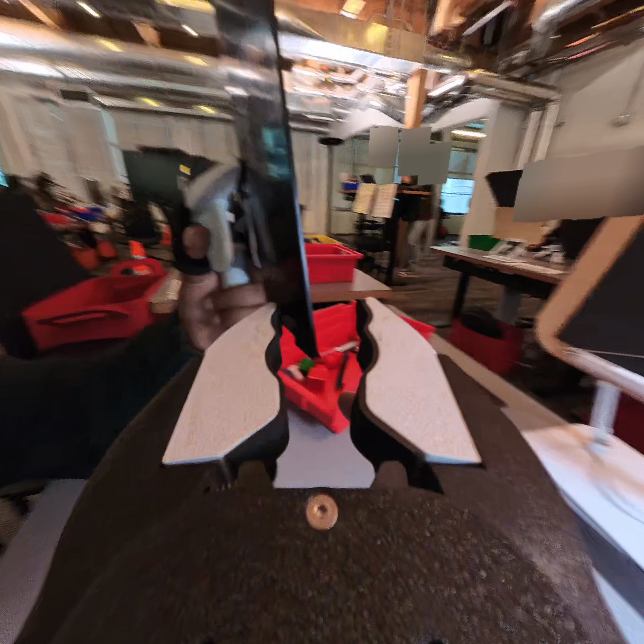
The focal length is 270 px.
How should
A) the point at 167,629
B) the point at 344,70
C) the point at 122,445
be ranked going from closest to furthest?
the point at 167,629 → the point at 122,445 → the point at 344,70

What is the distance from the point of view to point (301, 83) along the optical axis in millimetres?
4844

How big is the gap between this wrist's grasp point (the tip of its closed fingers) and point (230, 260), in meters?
0.080

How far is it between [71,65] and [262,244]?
258.39 inches

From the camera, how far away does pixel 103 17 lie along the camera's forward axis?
12.181ft

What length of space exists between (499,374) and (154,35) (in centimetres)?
619.6

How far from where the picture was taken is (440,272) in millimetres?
4650

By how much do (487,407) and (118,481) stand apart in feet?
0.297

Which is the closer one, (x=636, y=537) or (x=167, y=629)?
(x=167, y=629)

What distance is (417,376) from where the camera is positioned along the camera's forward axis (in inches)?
3.28

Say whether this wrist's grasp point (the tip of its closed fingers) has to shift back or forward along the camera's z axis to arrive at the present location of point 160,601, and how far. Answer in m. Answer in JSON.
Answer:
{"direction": "back", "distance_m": 0.104}

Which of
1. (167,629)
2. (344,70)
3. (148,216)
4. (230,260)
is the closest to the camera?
(167,629)

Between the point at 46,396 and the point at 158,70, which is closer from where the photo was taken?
the point at 46,396

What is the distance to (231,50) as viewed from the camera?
11.4 centimetres

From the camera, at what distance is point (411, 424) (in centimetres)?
6.9

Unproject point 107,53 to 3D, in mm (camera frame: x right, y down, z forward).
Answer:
(-3110, -3893, 3917)

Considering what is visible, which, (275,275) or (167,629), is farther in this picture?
(275,275)

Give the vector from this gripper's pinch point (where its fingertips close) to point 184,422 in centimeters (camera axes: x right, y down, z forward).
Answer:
(-3.5, 3.5, -7.4)

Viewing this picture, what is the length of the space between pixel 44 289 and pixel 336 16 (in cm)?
391.3

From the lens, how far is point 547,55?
349.6cm

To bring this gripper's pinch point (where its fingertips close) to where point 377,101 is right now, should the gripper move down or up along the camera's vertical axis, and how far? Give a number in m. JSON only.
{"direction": "up", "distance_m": 3.880}

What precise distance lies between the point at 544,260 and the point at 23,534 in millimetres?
2510

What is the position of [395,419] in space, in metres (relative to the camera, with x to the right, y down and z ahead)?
(0.019, 0.025, 0.070)

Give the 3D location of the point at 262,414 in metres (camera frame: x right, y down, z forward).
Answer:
(-0.016, 0.025, 0.072)

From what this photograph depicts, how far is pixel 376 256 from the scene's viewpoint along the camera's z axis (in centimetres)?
440.6

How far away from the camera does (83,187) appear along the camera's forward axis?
4909 mm

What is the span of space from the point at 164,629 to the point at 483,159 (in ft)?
18.972
